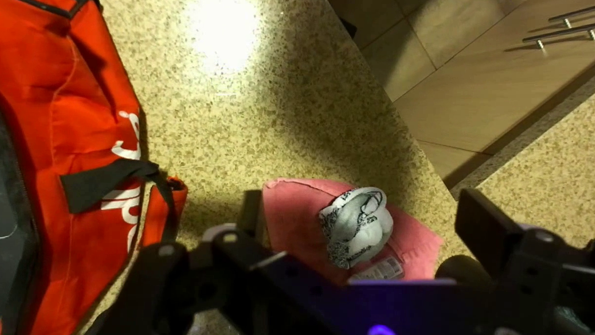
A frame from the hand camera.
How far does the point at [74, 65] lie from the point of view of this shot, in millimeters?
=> 275
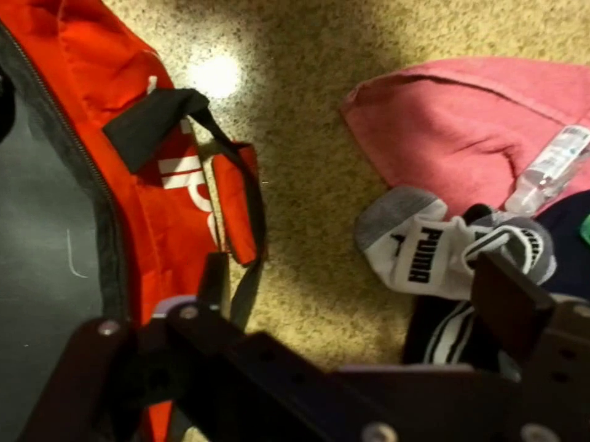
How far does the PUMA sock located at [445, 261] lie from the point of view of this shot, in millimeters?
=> 407
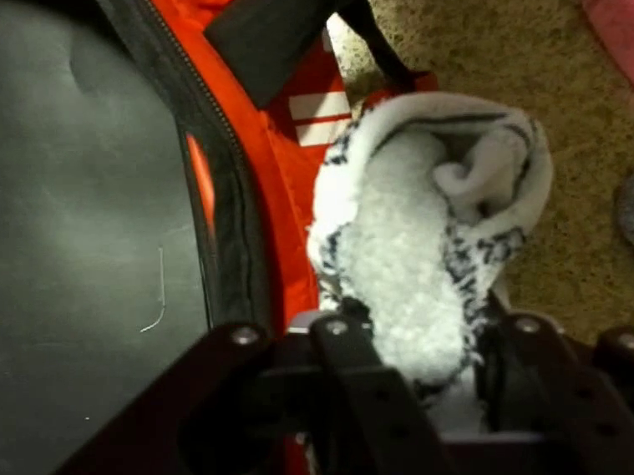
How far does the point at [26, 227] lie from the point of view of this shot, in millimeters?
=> 350
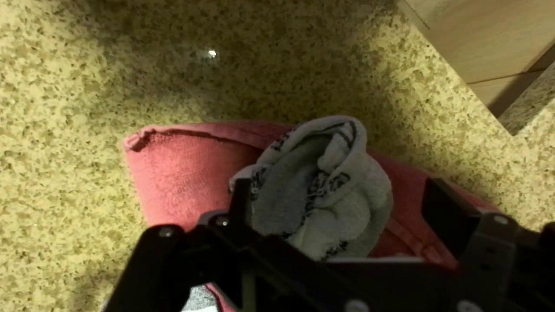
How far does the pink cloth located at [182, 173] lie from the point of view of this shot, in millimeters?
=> 212
